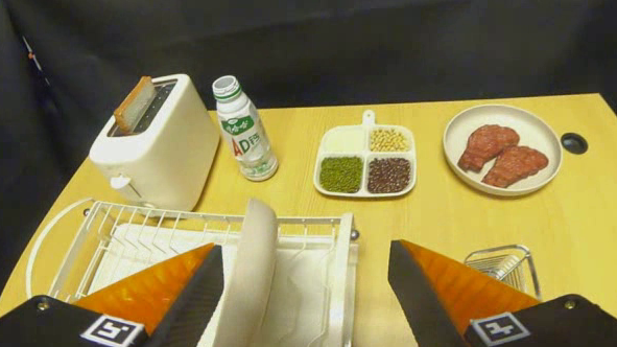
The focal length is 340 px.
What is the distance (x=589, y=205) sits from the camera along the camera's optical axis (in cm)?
38.3

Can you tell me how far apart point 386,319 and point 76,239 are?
43.1cm

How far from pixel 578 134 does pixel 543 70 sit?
21.5cm

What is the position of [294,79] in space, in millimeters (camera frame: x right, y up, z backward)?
(-29, 221, -685)

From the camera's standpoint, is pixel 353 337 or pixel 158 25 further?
pixel 158 25

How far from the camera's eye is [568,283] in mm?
317

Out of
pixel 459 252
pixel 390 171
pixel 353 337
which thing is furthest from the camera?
pixel 390 171

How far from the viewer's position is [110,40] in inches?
24.72

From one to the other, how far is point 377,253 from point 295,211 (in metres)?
0.141

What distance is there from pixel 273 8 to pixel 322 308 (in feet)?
1.852

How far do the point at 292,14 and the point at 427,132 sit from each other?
35.2 cm

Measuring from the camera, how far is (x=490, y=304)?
9.3 centimetres

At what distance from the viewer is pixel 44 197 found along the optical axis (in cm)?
78.5

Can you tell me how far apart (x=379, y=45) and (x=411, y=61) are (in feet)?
0.255

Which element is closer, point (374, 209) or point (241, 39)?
point (374, 209)

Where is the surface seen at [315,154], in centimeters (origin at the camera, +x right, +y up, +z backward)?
(1.2, 3.7, -58.6)

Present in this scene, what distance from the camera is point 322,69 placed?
659mm

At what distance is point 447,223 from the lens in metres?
0.439

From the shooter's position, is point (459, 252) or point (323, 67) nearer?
point (459, 252)

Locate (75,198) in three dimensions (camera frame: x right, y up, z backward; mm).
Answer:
(-463, -80, -575)

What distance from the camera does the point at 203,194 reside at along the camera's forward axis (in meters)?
0.552

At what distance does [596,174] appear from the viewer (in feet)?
1.359

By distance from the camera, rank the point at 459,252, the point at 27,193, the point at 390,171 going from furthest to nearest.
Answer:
the point at 27,193, the point at 390,171, the point at 459,252
